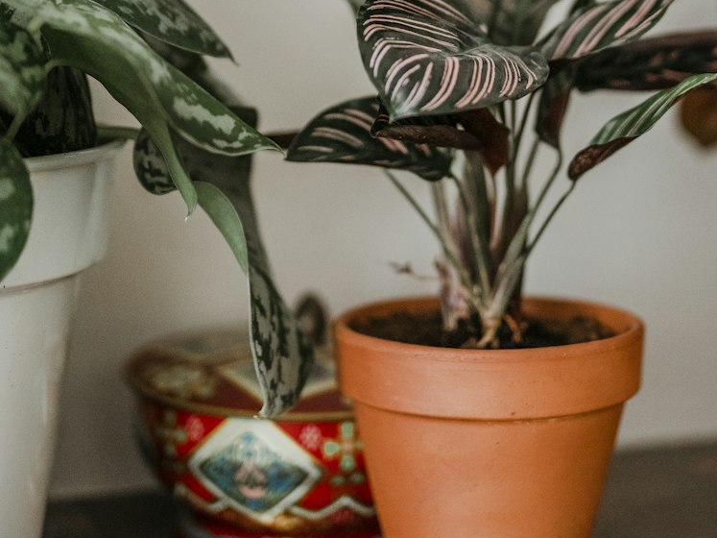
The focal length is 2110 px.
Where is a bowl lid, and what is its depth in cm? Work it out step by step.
Location: (227, 377)
Edge pixels: (129, 362), (347, 400)
Apparent size = sqrt((347 - 129)^2 + (400 - 362)^2) = 221 px
Physical size: about 9.8 cm
Distance = focal length * physical size / apparent size = 2110 * 9.8 / 221 = 93.6 cm
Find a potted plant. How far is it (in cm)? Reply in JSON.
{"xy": [478, 156], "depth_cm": 84.8}
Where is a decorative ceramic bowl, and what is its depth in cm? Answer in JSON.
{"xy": [250, 454], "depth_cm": 89.9}
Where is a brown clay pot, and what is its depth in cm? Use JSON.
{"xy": [488, 449], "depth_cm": 81.7}
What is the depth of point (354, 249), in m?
1.042
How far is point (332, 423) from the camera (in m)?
0.902
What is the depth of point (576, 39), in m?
0.799
